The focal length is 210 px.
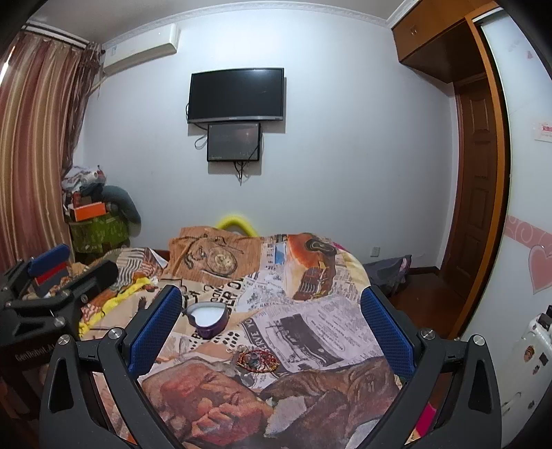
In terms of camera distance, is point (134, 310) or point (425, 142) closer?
point (134, 310)

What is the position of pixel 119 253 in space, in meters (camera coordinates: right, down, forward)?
(-0.934, 0.155, 1.093)

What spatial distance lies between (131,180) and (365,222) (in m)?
2.086

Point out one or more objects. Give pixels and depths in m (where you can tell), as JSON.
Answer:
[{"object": "curtain", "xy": [31, 155]}, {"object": "cluttered stand", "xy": [96, 225], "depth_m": 1.261}]

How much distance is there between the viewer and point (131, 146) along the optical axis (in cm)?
152.2

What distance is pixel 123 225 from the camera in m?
1.605

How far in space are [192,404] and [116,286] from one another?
3.102 feet

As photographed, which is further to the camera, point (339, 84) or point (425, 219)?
point (425, 219)

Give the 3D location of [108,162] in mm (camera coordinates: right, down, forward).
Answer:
(-1559, -636, 1561)

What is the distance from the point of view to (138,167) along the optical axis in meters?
1.575

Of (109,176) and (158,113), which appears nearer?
(158,113)

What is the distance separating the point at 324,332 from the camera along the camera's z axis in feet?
1.355

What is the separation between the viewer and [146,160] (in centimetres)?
155.8

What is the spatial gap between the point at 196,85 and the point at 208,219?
1.108 metres

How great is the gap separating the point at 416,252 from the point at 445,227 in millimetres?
439

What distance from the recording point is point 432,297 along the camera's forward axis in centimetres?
140.8

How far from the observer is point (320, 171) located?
1559mm

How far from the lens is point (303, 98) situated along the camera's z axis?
1.401 metres
